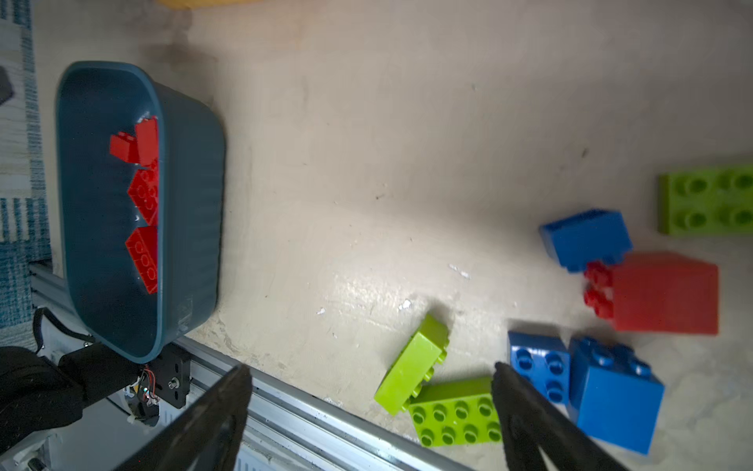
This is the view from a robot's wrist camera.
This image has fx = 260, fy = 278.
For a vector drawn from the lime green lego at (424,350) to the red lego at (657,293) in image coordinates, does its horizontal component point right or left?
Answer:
right
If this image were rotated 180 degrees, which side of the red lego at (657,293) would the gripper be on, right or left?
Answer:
right
